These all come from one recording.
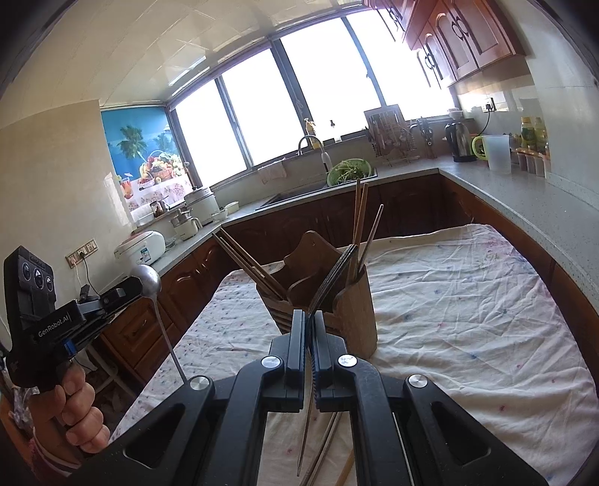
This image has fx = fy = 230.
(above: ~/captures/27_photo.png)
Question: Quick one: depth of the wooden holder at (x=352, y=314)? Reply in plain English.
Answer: From the look of it, the wooden holder at (x=352, y=314) is 25.5 cm from the camera.

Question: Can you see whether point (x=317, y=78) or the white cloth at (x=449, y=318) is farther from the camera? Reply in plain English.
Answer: Of point (x=317, y=78) and the white cloth at (x=449, y=318), the one sitting further away is point (x=317, y=78).

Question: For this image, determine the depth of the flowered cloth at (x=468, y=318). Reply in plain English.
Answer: The flowered cloth at (x=468, y=318) sits 28.2 cm from the camera.

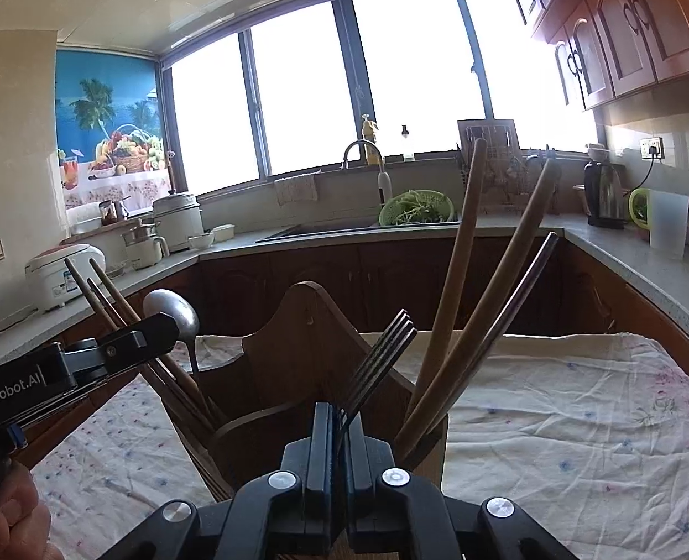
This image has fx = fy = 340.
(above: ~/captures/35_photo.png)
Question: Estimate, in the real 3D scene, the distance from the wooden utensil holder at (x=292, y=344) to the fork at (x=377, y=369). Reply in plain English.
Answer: The actual distance between the wooden utensil holder at (x=292, y=344) and the fork at (x=377, y=369) is close to 6.9 cm.

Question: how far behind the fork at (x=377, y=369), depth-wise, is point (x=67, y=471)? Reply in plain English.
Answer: The front-to-back separation from the fork at (x=377, y=369) back to point (x=67, y=471) is 13.7 cm.

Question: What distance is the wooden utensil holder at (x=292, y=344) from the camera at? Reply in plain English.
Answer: The wooden utensil holder at (x=292, y=344) is at a depth of 17.1 cm.

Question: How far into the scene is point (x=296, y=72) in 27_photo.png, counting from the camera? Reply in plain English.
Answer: From the lens, point (x=296, y=72) in 27_photo.png is about 153.4 cm away.

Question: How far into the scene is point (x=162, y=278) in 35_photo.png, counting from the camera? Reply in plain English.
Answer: The z-distance from the camera to point (x=162, y=278) in 35_photo.png is 120.7 cm.

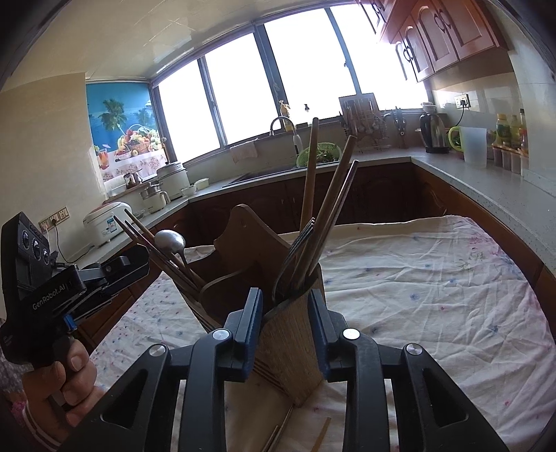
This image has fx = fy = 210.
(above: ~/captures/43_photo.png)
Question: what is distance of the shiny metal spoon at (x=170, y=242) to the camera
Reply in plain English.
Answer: Measured from the camera, the shiny metal spoon at (x=170, y=242) is 21.0 cm away.

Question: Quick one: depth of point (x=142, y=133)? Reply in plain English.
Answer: The range from the camera to point (x=142, y=133) is 174.6 cm.

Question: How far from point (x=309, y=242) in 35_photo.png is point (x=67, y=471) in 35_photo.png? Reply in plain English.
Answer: The actual distance between point (x=67, y=471) in 35_photo.png and point (x=309, y=242) in 35_photo.png is close to 105.3 cm.

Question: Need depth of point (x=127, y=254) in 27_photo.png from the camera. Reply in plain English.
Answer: The estimated depth of point (x=127, y=254) in 27_photo.png from the camera is 104.4 cm.

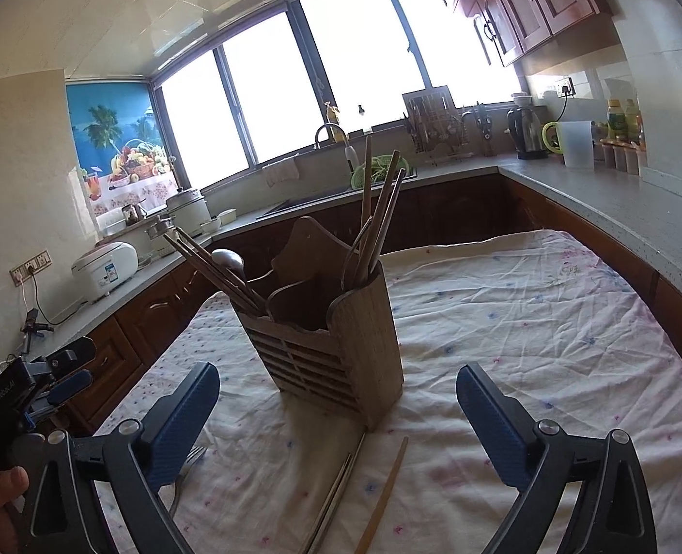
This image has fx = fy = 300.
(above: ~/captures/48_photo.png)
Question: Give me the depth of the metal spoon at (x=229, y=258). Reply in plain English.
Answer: In this image, the depth of the metal spoon at (x=229, y=258) is roughly 29.3 cm.

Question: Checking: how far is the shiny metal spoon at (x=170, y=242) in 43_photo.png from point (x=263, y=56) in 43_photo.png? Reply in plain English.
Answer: Between the shiny metal spoon at (x=170, y=242) in 43_photo.png and point (x=263, y=56) in 43_photo.png, the distance is 203.1 cm.

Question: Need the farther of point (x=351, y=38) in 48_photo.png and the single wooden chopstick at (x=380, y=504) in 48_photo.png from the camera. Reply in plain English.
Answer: Depth comparison of point (x=351, y=38) in 48_photo.png and the single wooden chopstick at (x=380, y=504) in 48_photo.png: the farther is point (x=351, y=38) in 48_photo.png.

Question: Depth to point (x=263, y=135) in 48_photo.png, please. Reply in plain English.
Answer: Looking through the camera, point (x=263, y=135) in 48_photo.png is about 194.3 cm away.

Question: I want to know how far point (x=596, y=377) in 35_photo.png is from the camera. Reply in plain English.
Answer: Looking through the camera, point (x=596, y=377) in 35_photo.png is about 30.5 cm away.

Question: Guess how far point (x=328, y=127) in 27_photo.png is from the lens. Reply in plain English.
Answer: The camera's distance to point (x=328, y=127) in 27_photo.png comes out to 167.4 cm.

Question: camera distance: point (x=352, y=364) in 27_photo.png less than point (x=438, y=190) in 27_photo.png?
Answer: yes

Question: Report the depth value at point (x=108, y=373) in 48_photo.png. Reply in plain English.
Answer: Point (x=108, y=373) in 48_photo.png has a depth from the camera of 80.3 cm.

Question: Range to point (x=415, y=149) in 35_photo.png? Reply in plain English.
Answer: Measured from the camera, point (x=415, y=149) in 35_photo.png is 169.1 cm away.

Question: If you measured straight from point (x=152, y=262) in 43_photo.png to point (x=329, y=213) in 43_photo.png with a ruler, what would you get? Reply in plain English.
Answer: Point (x=152, y=262) in 43_photo.png and point (x=329, y=213) in 43_photo.png are 122.6 cm apart.

